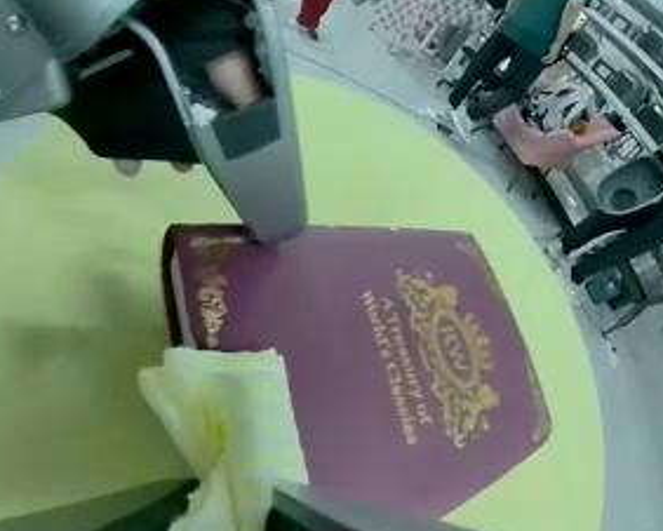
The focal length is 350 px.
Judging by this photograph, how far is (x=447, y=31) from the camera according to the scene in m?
3.290

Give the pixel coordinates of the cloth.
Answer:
(219, 461)

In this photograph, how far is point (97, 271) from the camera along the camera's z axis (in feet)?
0.542

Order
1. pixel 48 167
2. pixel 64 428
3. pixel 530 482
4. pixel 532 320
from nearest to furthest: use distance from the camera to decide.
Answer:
pixel 64 428 < pixel 48 167 < pixel 530 482 < pixel 532 320

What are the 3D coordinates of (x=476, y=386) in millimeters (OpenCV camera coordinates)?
(81, 64, 189)

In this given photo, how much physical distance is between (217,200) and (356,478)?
190 millimetres

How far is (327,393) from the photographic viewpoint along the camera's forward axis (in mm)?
144

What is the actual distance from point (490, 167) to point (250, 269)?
290.2cm

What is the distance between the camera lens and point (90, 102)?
12.0 cm

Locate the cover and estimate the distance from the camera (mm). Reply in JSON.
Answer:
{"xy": [431, 358], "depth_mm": 181}

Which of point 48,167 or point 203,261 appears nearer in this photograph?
point 203,261

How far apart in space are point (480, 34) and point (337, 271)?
3957 mm

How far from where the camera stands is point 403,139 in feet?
1.317

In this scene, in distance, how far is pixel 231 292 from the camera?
0.142 m

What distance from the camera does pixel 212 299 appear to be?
0.445ft

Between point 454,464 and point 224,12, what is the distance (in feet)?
0.665

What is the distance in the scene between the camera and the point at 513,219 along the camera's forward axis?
0.451 meters

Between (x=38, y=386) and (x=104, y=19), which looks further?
(x=38, y=386)

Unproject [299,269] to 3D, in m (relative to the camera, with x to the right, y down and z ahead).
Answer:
(-0.015, 0.002, 0.166)
